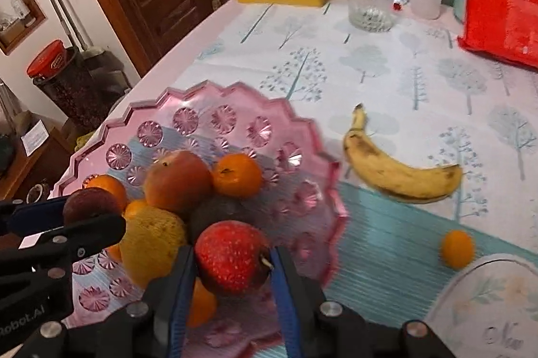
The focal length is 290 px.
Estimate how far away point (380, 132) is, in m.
0.298
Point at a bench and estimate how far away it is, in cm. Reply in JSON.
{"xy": [413, 88], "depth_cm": 32.1}
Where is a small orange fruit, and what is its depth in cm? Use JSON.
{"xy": [457, 249], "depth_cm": 19.1}
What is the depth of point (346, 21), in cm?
42.8
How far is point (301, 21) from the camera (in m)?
0.451
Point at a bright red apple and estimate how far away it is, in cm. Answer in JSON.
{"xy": [232, 258], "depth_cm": 10.9}
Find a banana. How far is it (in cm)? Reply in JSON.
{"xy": [399, 169], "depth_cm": 23.8}
